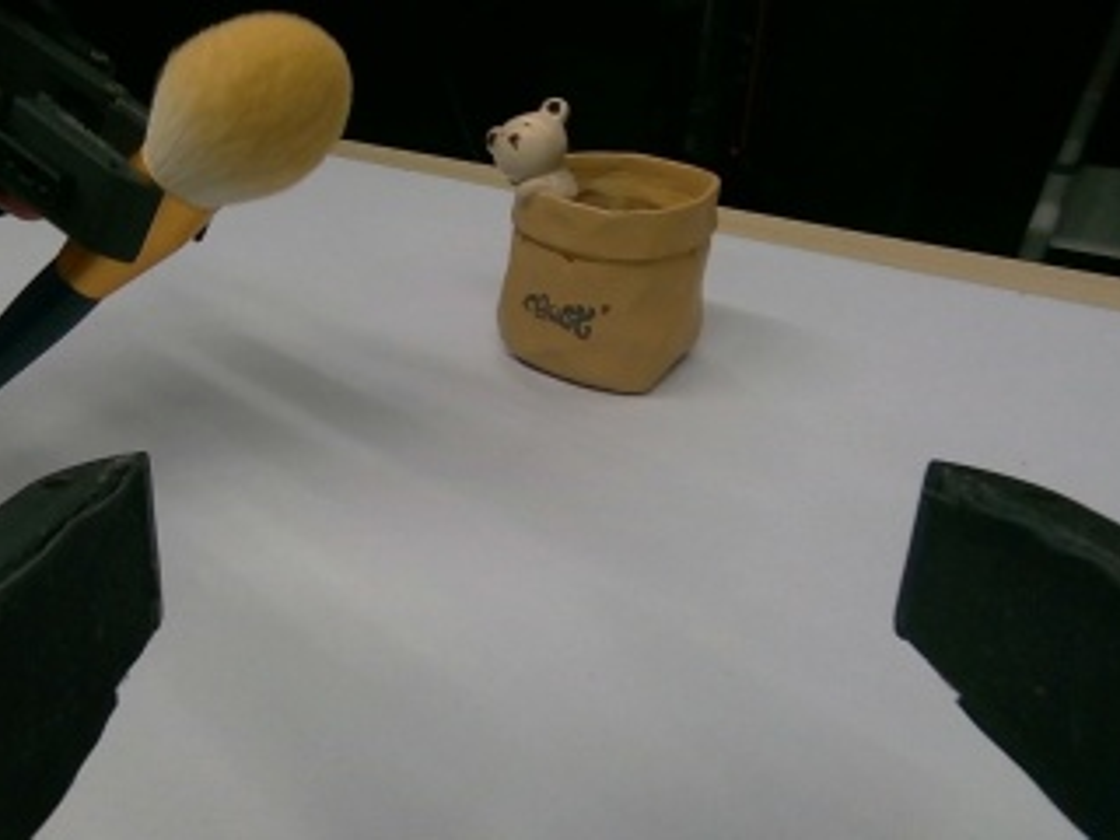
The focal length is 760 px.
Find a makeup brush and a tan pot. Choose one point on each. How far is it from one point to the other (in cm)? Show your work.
Makeup brush: at (246, 113), depth ≈ 17.4 cm
Tan pot: at (607, 253), depth ≈ 27.5 cm
Gap across the image ≈ 10.4 cm
Depth gap = 27.5 - 17.4 = 10.1 cm
Straight-line distance = √(gap across the image² + depth gap²) = √(10.4² + 10.1²) = 14.5 cm
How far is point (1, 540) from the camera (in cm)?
6.3
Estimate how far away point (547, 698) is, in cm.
19.6
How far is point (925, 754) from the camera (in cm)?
17.4
